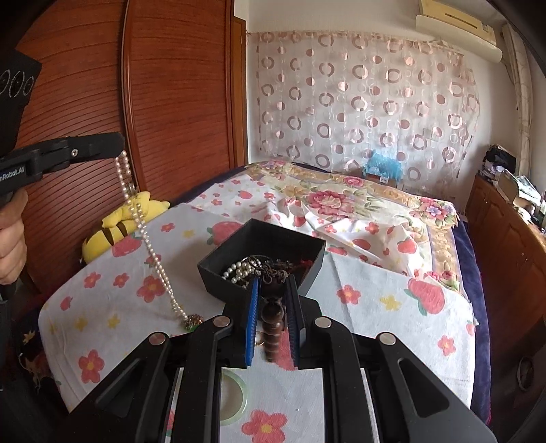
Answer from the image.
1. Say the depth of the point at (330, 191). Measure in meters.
Around 1.21 m.
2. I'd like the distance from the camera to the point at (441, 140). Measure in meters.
Around 1.29 m.
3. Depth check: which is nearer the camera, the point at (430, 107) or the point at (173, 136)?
The point at (173, 136).
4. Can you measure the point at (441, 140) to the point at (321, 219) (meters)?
Around 1.54 m.
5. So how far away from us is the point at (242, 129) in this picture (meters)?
Around 2.16 m.
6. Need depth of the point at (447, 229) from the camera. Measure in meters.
Around 0.85 m.
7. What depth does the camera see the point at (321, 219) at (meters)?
Around 0.93 m.
